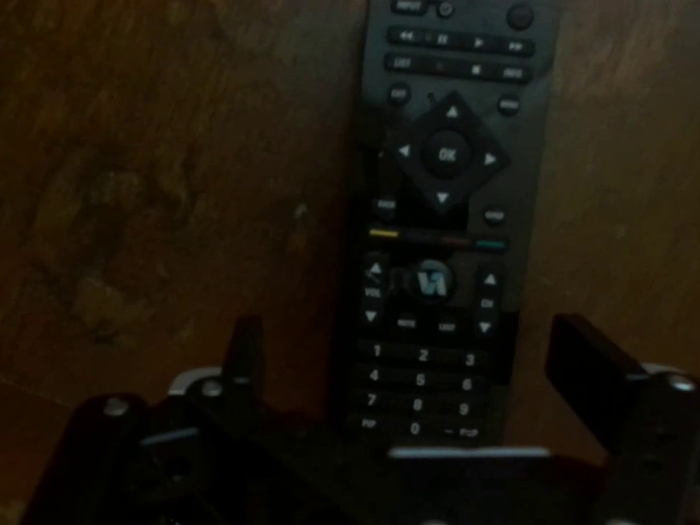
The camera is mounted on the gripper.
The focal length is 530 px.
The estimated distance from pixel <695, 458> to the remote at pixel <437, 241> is 8.2 cm.
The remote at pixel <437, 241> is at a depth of 15.8 cm.
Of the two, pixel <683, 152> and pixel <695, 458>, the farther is pixel <683, 152>.
